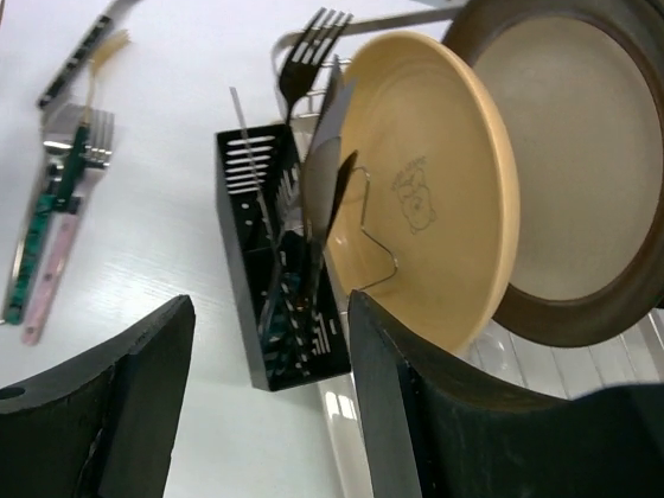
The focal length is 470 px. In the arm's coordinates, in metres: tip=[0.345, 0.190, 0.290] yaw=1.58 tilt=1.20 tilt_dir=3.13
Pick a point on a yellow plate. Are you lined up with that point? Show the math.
Yellow plate: at (425, 128)
Going straight down, the gripper lands at: (267, 364)
Gap right in the image ≈ 0.094 m
Gap up in the image ≈ 0.124 m
Image right, in the arm's axes = (cos(yaw), sin(yaw)) = (cos(1.58), sin(1.58)) = (-0.009, 1.000)
Image up, in the arm's axes = (-sin(yaw), cos(yaw)) = (-1.000, -0.009)
Move = gap right * image right + gap up * image up = 0.094 * (-0.009, 1.000) + 0.124 * (-1.000, -0.009) = (-0.125, 0.093) m
Target = tip + move = (0.345, 0.190) + (-0.125, 0.093) = (0.220, 0.283) m
Length of the move = sqrt((-0.125)^2 + 0.093^2) = 0.156 m
Lined up (within 0.02 m)? 0.156 >= 0.02, so no
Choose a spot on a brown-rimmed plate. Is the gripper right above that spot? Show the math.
Brown-rimmed plate: at (562, 36)
Going straight down, the gripper lands at: (267, 364)
Gap right in the image ≈ 0.160 m
Gap up in the image ≈ 0.156 m
Image right, in the arm's axes = (cos(yaw), sin(yaw)) = (cos(1.58), sin(1.58)) = (-0.009, 1.000)
Image up, in the arm's axes = (-sin(yaw), cos(yaw)) = (-1.000, -0.009)
Move = gap right * image right + gap up * image up = 0.160 * (-0.009, 1.000) + 0.156 * (-1.000, -0.009) = (-0.157, 0.159) m
Target = tip + move = (0.345, 0.190) + (-0.157, 0.159) = (0.188, 0.349) m
Length of the move = sqrt((-0.157)^2 + 0.159^2) = 0.223 m
Lined up (within 0.02 m)? 0.223 >= 0.02, so no
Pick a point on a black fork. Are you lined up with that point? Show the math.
Black fork: at (301, 66)
Going straight down, the gripper lands at: (267, 364)
Gap right in the image ≈ 0.018 m
Gap up in the image ≈ 0.150 m
Image right, in the arm's axes = (cos(yaw), sin(yaw)) = (cos(1.58), sin(1.58)) = (-0.009, 1.000)
Image up, in the arm's axes = (-sin(yaw), cos(yaw)) = (-1.000, -0.009)
Move = gap right * image right + gap up * image up = 0.018 * (-0.009, 1.000) + 0.150 * (-1.000, -0.009) = (-0.150, 0.017) m
Target = tip + move = (0.345, 0.190) + (-0.150, 0.017) = (0.195, 0.207) m
Length of the move = sqrt((-0.150)^2 + 0.017^2) = 0.151 m
Lined up (within 0.02 m)? 0.151 >= 0.02, so no
